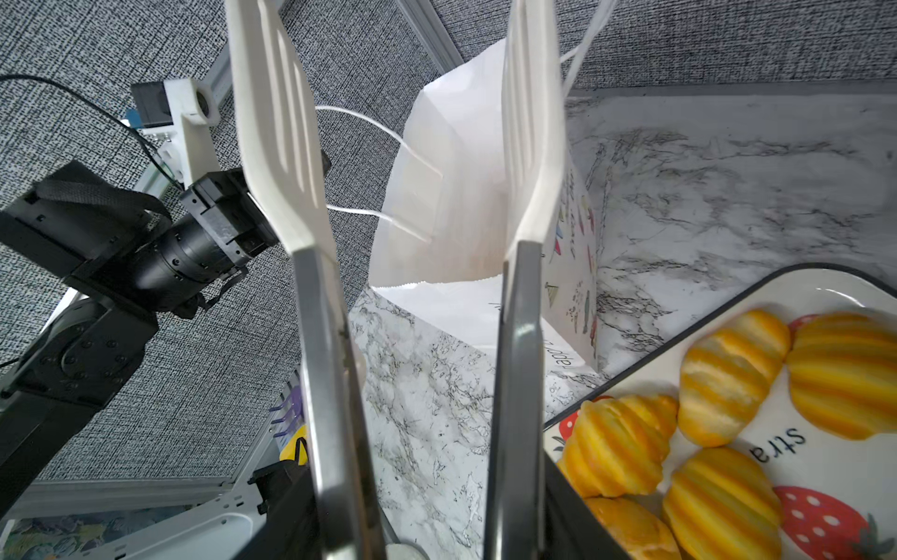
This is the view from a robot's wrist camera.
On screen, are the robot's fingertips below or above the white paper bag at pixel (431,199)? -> below
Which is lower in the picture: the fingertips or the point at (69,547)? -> the point at (69,547)
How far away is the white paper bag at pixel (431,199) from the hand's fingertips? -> 24.5 cm
